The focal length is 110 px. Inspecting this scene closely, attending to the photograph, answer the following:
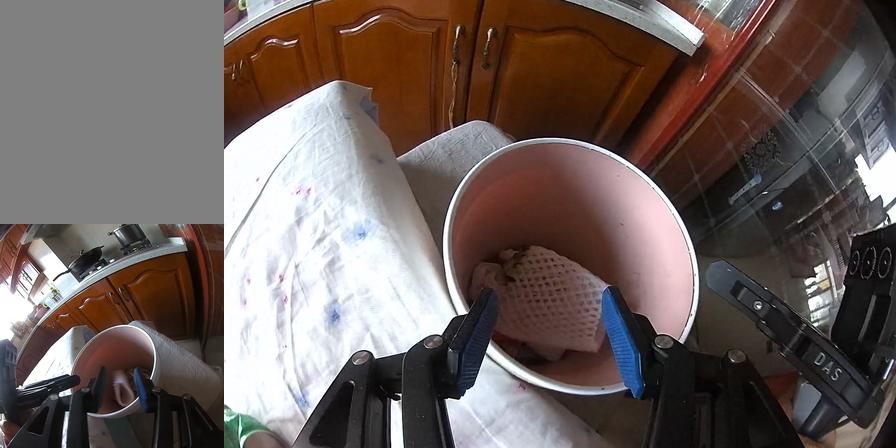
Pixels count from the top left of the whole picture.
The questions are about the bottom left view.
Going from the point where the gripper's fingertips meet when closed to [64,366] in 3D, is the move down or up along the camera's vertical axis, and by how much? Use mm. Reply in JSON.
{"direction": "down", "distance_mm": 53}

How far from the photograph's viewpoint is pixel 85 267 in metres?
0.730

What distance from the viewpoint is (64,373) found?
0.293 m

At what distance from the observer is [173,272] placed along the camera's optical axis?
398 millimetres

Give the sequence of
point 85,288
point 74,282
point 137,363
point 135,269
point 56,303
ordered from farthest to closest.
point 56,303
point 74,282
point 85,288
point 135,269
point 137,363

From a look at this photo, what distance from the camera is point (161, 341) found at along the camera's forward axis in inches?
16.17

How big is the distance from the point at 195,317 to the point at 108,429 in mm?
754

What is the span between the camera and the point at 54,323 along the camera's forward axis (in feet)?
3.663

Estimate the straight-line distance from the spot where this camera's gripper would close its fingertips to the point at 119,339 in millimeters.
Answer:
152

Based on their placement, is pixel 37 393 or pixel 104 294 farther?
pixel 104 294

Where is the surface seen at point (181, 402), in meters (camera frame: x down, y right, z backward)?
(0.053, 0.055, -0.059)

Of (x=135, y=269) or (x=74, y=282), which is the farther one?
(x=74, y=282)

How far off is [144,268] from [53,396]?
0.576 metres

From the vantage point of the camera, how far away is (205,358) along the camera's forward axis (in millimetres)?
542

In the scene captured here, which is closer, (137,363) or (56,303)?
(137,363)

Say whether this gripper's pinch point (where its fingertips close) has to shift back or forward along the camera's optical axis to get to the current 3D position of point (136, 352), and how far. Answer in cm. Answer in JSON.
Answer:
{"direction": "forward", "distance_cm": 16.1}

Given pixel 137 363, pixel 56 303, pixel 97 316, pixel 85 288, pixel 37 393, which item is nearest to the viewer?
pixel 37 393

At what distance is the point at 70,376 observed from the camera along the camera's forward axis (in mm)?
150

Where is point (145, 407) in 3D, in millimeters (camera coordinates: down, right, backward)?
(56, 25, -66)

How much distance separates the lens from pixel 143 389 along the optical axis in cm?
8.1

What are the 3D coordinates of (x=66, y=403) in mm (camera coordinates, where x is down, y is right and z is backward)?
(52, -37, -66)

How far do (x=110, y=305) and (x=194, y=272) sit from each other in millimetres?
577

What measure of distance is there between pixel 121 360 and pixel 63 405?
26.5 cm

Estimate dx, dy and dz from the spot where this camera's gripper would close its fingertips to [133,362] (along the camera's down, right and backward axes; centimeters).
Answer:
(4.1, 5.9, -19.9)

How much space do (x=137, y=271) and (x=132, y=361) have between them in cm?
44.3

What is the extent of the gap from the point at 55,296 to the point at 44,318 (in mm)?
350

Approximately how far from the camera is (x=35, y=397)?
0.276 feet
